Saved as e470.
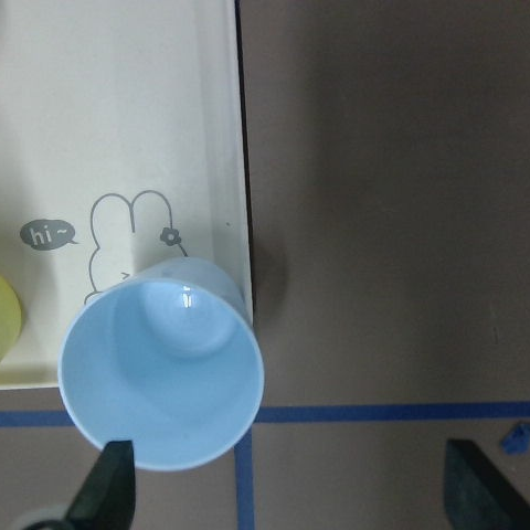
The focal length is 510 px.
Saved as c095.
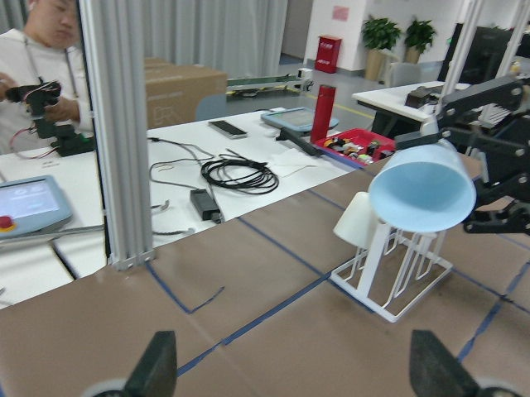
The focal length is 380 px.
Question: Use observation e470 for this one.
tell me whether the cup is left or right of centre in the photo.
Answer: left

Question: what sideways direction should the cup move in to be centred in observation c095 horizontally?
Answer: left

